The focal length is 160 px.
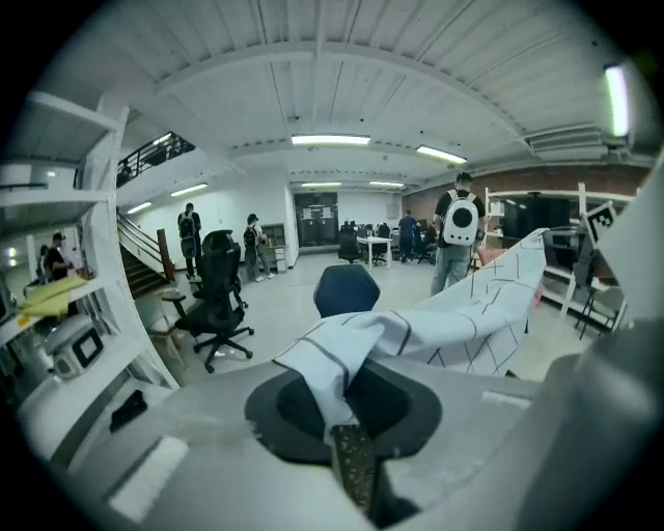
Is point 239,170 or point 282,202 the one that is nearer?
point 239,170

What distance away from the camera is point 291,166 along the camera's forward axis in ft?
11.63

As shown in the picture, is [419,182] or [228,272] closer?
[228,272]

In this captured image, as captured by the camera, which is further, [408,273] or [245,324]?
[408,273]

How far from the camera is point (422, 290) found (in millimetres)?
2566

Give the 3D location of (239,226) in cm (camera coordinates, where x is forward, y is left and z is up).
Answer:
(365.4, 257.9, 119.4)

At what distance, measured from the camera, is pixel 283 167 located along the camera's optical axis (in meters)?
3.53

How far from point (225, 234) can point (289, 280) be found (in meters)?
2.43

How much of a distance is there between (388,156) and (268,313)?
4.17 m

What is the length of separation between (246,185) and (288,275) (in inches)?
103.66

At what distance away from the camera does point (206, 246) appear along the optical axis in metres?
0.89

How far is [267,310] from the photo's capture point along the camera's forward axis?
2.10m

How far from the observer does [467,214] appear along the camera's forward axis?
112.6 cm

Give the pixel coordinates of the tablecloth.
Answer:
[457,317]

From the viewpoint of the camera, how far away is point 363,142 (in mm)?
1993

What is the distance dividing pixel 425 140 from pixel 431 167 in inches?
63.08

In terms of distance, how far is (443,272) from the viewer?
1634mm

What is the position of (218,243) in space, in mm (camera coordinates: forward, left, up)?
(962, 854, 206)
